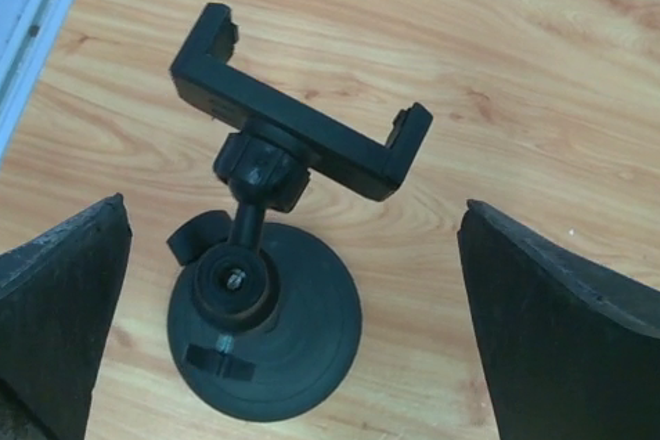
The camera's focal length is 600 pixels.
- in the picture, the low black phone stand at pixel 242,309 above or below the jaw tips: below
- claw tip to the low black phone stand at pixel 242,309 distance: 32 millimeters
